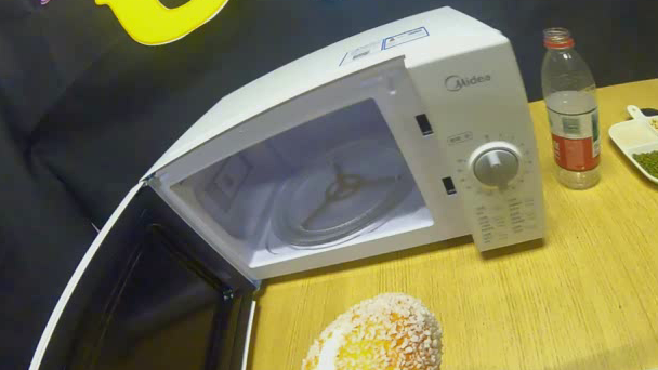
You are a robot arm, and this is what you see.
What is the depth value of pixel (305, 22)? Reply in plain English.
Maybe 59.3 cm.

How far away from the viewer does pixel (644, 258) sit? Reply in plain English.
Roughly 23.0 cm from the viewpoint.

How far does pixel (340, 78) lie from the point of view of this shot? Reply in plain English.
Roughly 27.4 cm.

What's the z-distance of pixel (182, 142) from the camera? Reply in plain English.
Roughly 40.2 cm from the viewpoint.

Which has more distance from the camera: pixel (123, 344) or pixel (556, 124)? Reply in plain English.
I think pixel (556, 124).

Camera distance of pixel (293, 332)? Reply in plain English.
It's roughly 37.3 cm from the lens.

